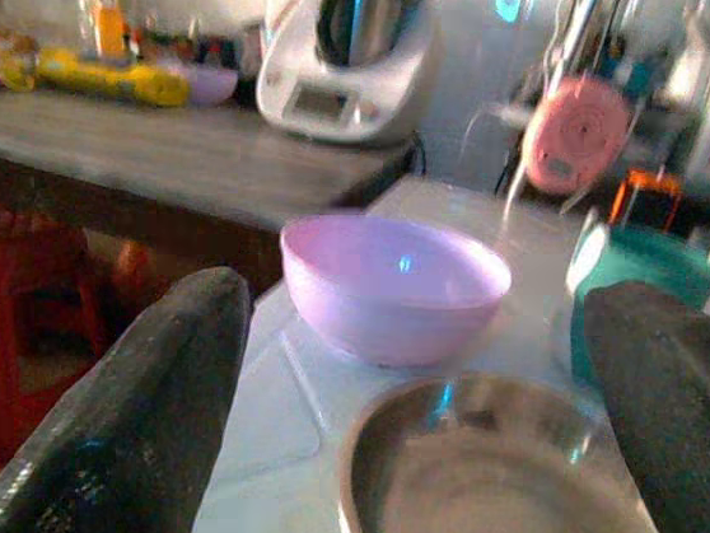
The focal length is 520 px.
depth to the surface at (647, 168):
75.5 centimeters.
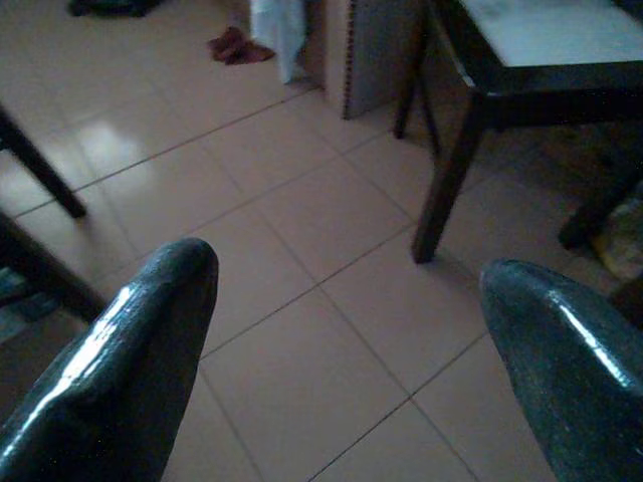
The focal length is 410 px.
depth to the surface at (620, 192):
79.7 centimeters.
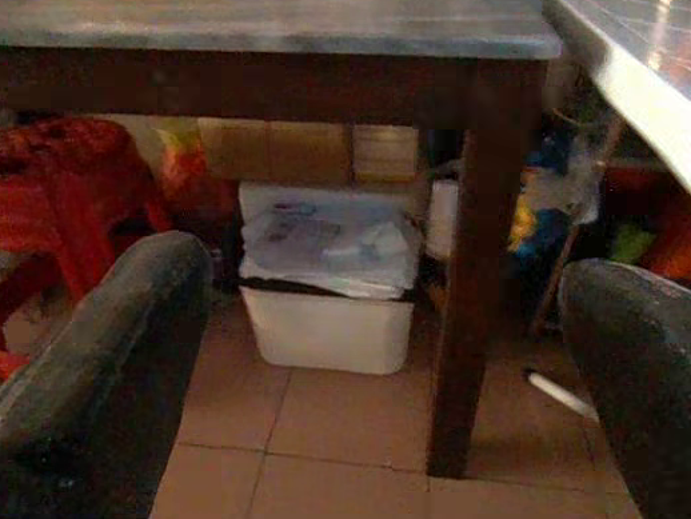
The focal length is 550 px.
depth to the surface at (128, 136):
93.4 centimeters.
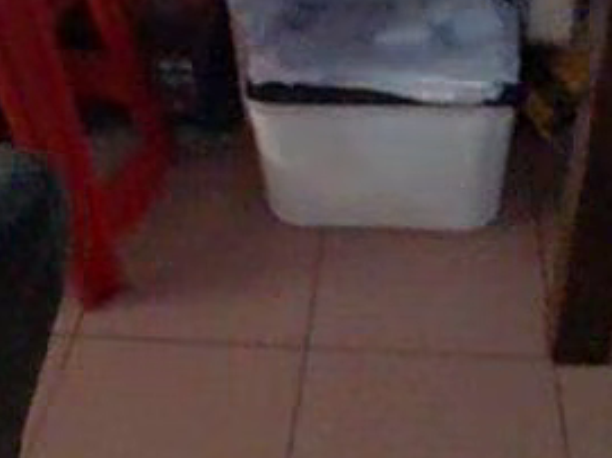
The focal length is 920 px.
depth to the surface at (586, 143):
82.2 centimeters.
